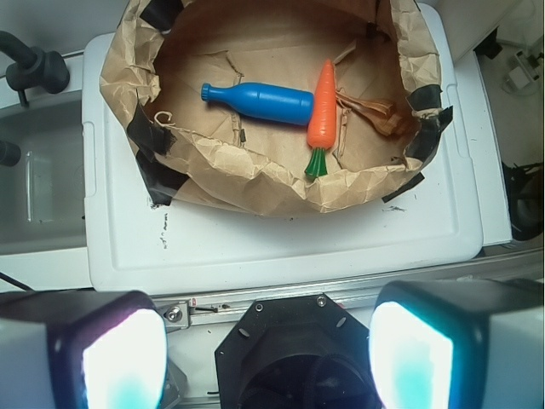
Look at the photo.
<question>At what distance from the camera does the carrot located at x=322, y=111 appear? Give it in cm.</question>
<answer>33</answer>
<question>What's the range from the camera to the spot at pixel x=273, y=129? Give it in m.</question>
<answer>0.35</answer>
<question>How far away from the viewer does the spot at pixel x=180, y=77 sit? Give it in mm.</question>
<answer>359</answer>
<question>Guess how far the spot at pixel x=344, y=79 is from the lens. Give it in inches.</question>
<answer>14</answer>
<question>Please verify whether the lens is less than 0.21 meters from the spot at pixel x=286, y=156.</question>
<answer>No</answer>
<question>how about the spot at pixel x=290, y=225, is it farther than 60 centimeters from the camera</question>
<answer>No</answer>
